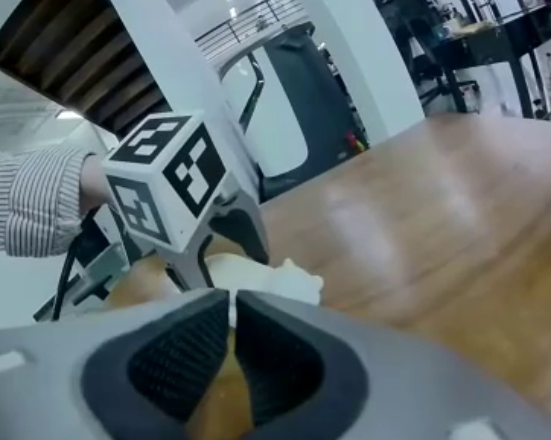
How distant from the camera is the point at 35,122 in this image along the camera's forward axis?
2167 millimetres

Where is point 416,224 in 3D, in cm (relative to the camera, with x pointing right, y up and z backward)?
(18.2, -1.1, -28.8)

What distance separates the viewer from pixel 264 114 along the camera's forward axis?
136.2cm

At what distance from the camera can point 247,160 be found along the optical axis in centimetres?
197.9

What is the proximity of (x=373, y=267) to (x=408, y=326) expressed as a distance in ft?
0.291

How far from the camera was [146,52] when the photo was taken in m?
0.937

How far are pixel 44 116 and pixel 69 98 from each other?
1.316 metres

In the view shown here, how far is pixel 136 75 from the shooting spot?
6.444 ft

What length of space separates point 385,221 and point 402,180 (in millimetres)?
116

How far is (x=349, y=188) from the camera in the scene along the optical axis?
1.553 feet

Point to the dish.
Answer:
(267, 277)

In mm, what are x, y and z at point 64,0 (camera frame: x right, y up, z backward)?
(-1717, 1796, -857)

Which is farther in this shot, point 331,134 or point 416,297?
point 331,134

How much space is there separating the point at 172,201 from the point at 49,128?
4.534 metres

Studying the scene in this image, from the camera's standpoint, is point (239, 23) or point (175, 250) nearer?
point (175, 250)

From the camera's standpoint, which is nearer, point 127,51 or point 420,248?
point 420,248

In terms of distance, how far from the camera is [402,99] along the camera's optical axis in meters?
0.924

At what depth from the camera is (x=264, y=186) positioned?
5.610ft
